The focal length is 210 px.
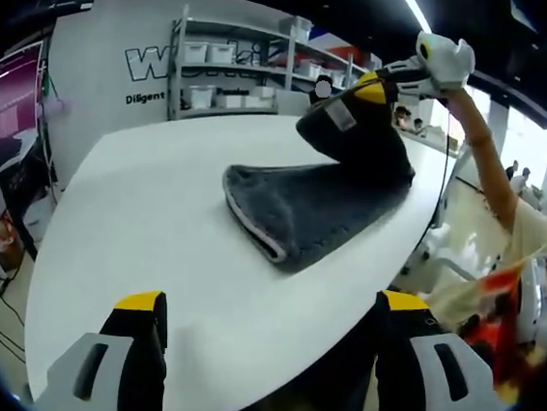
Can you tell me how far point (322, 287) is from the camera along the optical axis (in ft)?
0.558

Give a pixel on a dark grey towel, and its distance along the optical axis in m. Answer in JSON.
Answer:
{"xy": [315, 204], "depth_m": 0.258}

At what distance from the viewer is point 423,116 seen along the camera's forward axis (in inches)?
171.29

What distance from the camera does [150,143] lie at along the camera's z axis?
542 mm

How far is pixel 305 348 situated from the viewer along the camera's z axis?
4.67 inches

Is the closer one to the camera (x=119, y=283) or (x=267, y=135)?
(x=119, y=283)

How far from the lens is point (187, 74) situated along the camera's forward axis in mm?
2129

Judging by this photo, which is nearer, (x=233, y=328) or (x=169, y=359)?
(x=169, y=359)

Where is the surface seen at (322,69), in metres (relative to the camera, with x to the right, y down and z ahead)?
(0.814, -2.236, 2.771)

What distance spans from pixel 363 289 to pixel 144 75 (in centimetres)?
286.6

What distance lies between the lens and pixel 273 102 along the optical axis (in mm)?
2500

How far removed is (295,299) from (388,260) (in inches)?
4.86

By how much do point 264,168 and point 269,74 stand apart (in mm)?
3222

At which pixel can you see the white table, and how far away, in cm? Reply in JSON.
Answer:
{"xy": [150, 204], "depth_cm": 25.4}

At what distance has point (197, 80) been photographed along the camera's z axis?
2268mm

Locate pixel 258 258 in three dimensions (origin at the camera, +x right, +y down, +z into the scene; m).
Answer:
(-0.015, 0.052, 0.195)

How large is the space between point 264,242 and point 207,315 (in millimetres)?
89

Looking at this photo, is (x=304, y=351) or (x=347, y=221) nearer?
(x=304, y=351)

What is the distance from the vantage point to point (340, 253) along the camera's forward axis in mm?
211
